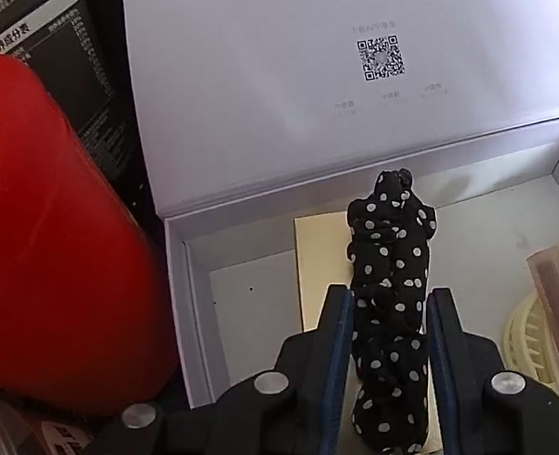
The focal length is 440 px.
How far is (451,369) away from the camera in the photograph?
8.2 centimetres

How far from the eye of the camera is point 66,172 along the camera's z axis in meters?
0.125

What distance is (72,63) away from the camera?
0.601 feet

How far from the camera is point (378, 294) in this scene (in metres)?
0.136

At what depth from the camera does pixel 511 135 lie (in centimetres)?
18.7

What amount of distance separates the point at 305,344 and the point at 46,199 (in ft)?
0.273

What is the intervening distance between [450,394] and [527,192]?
0.638 feet

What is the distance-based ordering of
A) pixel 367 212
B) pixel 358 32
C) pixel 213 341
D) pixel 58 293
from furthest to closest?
pixel 213 341
pixel 358 32
pixel 367 212
pixel 58 293

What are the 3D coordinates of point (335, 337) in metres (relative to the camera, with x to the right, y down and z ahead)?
(0.012, 0.025, 0.098)

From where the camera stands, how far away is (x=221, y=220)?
19.6 centimetres

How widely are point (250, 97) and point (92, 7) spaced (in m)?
0.093

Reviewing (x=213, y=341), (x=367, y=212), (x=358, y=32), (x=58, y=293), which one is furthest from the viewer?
(x=213, y=341)

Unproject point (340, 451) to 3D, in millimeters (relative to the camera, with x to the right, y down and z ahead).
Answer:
(17, 75, 132)

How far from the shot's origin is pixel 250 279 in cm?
22.9

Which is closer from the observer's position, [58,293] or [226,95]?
[58,293]

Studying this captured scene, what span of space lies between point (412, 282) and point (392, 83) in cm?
9.3

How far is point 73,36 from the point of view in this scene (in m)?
0.175

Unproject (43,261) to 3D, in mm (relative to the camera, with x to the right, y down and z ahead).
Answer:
(-71, 11, 116)

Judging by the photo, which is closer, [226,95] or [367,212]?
[367,212]

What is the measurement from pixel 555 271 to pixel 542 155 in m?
0.076

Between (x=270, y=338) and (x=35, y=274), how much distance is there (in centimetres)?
12.4

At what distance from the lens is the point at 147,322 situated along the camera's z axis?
0.175m

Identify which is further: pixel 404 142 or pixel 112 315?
pixel 404 142
